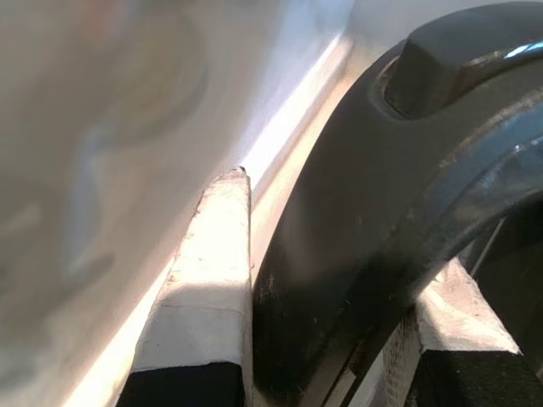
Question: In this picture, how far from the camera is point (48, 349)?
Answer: 20 centimeters

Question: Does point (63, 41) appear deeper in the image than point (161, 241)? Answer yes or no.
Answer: No

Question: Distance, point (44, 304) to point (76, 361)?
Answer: 8 centimeters

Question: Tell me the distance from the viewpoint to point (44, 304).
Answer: 18 centimeters

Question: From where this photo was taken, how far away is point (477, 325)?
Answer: 9 centimeters

